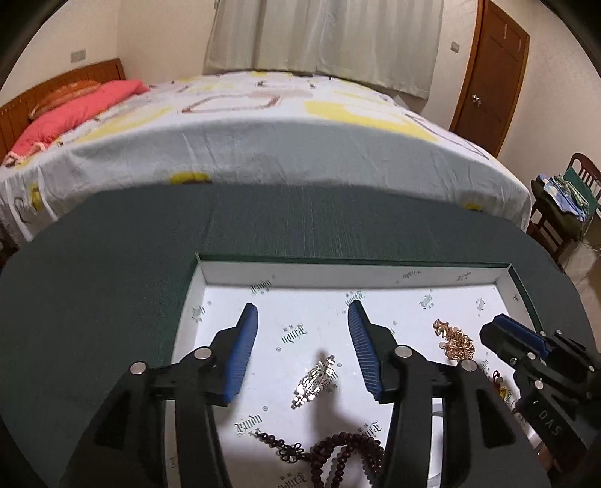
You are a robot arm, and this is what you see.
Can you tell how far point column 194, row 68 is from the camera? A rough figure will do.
approximately 1.14 metres
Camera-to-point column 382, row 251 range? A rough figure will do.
approximately 0.25 metres
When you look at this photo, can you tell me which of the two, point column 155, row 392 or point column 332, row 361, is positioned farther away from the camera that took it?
point column 332, row 361
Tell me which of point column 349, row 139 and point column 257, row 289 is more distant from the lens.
point column 349, row 139
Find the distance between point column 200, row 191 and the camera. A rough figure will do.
approximately 0.31 metres
